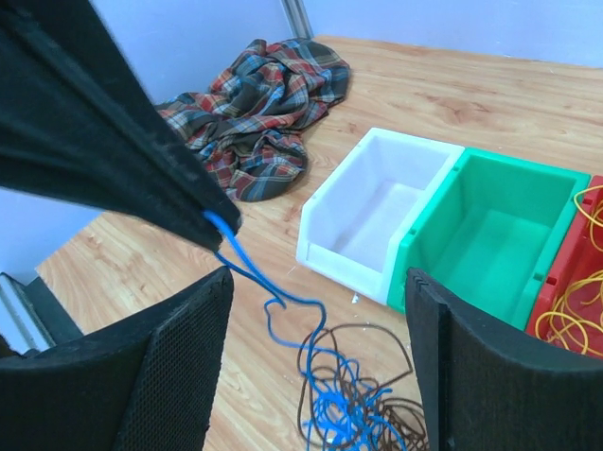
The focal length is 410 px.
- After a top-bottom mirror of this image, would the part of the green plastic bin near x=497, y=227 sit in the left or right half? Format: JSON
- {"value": "right"}
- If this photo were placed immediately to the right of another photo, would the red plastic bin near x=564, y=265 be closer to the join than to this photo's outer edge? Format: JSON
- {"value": "no"}
